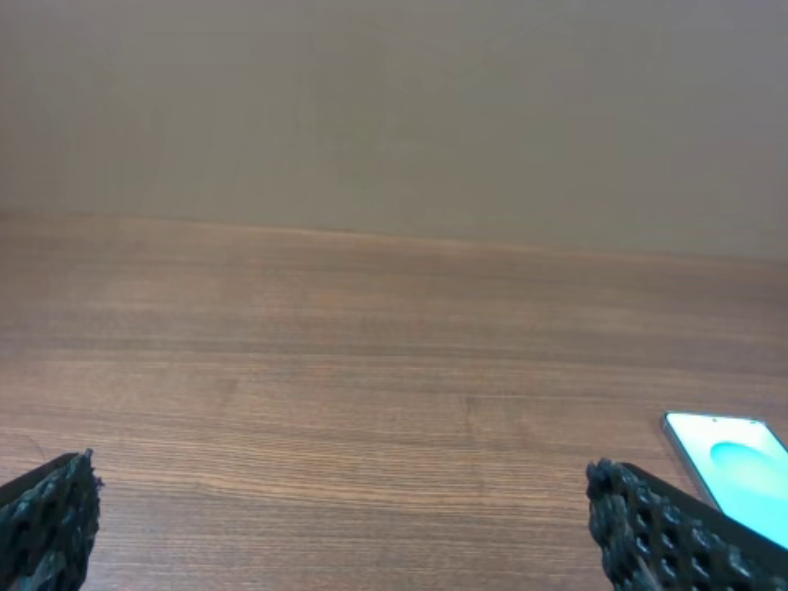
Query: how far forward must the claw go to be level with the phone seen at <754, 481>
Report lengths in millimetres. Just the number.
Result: 169
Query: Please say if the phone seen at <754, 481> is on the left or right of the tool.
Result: right
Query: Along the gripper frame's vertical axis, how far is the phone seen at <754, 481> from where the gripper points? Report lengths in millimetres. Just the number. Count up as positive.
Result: -171
